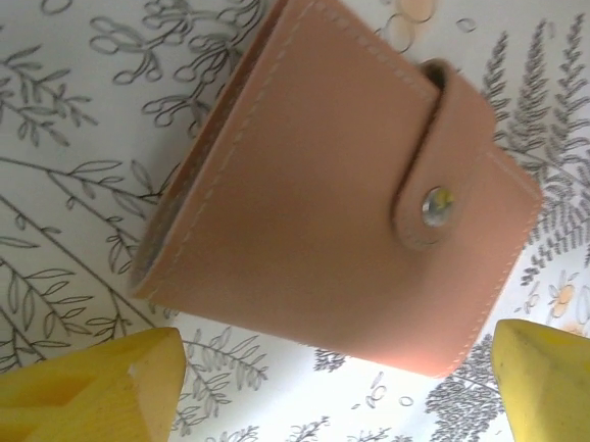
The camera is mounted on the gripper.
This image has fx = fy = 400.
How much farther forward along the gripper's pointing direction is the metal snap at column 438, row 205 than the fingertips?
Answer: 0.7 in
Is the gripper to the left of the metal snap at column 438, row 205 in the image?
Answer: Yes
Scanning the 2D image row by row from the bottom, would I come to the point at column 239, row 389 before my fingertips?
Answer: Yes
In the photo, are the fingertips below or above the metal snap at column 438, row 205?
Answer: Below
